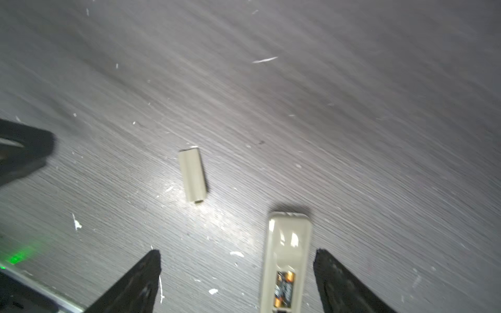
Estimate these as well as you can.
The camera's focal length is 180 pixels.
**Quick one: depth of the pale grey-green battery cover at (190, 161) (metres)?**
0.203

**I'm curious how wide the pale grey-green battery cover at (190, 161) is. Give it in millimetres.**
26

